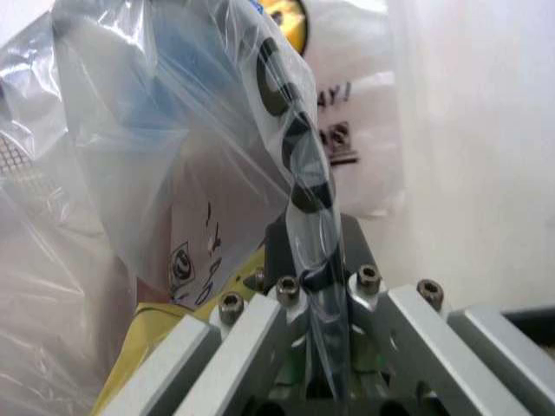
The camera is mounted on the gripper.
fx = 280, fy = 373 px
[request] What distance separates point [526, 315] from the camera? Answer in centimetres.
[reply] About 39.2cm.
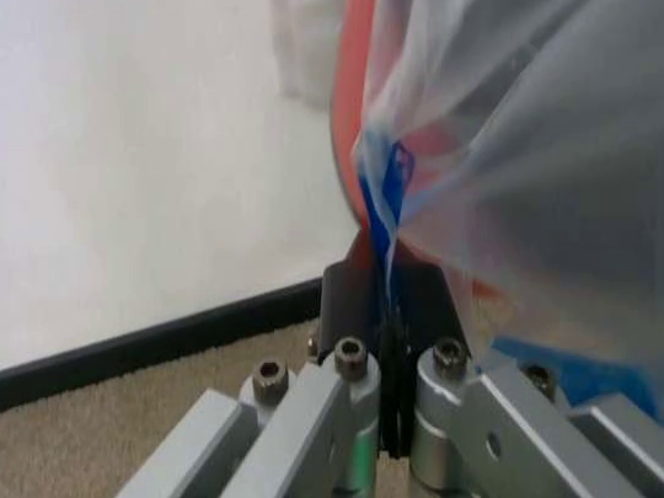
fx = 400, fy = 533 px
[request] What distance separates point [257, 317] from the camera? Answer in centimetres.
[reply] About 52.1cm.
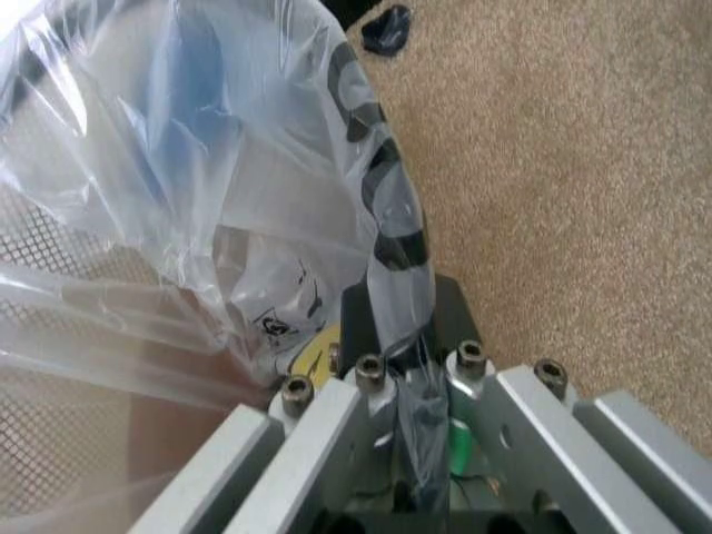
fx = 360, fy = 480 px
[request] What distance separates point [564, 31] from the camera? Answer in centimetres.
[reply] About 33.0cm.
